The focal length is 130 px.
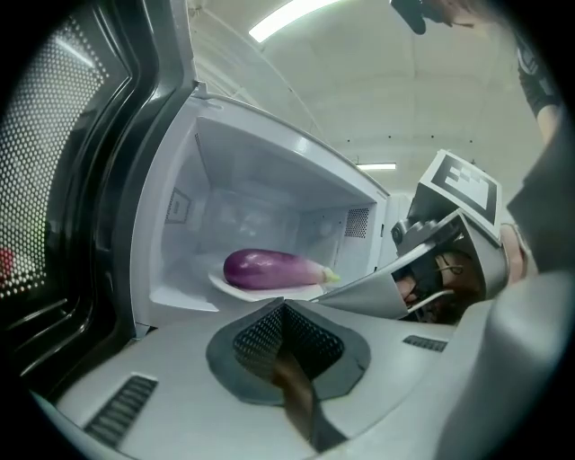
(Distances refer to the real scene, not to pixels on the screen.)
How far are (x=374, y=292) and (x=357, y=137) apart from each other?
406.5 centimetres

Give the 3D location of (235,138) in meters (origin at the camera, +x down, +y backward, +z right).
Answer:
(-0.095, -0.121, -0.054)

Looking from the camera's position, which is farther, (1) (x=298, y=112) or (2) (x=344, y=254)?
(1) (x=298, y=112)

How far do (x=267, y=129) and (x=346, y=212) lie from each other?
215 mm

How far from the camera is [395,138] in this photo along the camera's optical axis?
2438 mm

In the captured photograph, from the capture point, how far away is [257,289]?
0.133m

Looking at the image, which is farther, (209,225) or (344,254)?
(209,225)

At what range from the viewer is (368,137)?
2722 millimetres

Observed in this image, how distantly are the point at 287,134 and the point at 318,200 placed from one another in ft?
0.584

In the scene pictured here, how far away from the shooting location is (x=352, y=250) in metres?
0.236

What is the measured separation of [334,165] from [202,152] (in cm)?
17.3

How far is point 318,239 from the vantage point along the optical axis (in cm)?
32.6

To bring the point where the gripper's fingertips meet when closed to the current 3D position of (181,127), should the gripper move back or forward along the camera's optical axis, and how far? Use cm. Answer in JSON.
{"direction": "back", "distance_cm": 2.8}

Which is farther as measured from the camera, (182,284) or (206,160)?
(206,160)

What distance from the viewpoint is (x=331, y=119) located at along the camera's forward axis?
100.22 inches

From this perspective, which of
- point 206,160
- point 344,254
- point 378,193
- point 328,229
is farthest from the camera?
point 328,229

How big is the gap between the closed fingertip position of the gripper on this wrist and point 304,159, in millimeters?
138

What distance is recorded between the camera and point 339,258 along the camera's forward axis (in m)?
0.259

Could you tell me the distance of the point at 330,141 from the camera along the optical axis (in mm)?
3221

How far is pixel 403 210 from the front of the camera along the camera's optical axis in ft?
0.662

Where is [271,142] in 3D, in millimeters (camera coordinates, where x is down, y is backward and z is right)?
(-89, -124, -16)

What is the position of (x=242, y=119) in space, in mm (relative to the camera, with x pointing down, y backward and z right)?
(-109, -108, -45)

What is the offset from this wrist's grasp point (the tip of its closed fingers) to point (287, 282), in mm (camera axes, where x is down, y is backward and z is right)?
(7, -38, -9)

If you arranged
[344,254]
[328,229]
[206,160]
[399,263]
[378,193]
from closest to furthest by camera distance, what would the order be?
[399,263] → [206,160] → [378,193] → [344,254] → [328,229]

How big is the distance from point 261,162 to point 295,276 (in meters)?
0.153

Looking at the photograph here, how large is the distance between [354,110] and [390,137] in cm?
116.3

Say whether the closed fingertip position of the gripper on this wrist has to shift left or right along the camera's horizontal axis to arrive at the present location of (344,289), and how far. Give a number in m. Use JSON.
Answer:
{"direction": "right", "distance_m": 0.028}
